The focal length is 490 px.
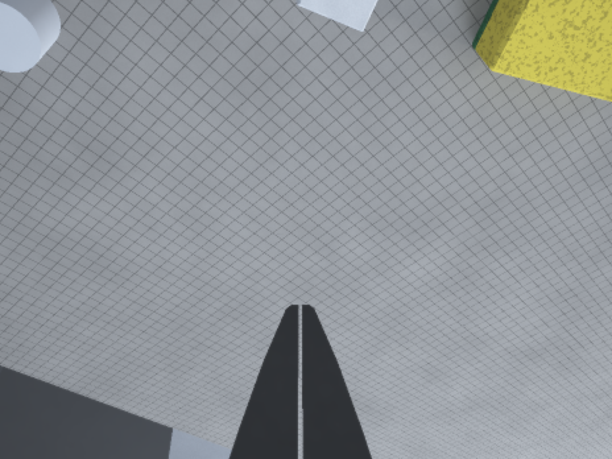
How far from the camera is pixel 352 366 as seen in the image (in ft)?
1.658

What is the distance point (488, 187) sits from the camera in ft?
1.176

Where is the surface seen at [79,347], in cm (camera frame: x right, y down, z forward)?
(-20.8, 10.9, 45.7)

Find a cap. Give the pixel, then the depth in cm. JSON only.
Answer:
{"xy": [15, 25], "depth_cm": 23.6}

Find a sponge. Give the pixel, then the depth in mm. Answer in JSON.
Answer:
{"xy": [574, 34], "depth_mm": 251}

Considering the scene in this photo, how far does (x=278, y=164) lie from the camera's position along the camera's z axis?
33.4cm

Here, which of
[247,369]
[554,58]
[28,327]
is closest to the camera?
[554,58]

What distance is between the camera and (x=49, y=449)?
133.5 cm

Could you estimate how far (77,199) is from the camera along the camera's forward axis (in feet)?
1.131

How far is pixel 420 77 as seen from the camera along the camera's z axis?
11.71 inches

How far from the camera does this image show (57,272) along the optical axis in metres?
0.391

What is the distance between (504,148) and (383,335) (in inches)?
8.61

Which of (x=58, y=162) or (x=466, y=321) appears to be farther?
(x=466, y=321)

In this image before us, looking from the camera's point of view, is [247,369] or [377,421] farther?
[377,421]

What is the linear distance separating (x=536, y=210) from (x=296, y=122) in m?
0.202

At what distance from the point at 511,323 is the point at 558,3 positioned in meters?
0.318

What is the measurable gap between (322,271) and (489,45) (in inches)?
8.43

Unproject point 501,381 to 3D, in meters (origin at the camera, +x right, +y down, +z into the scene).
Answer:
(0.219, 0.170, 0.545)

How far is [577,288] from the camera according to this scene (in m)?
0.442
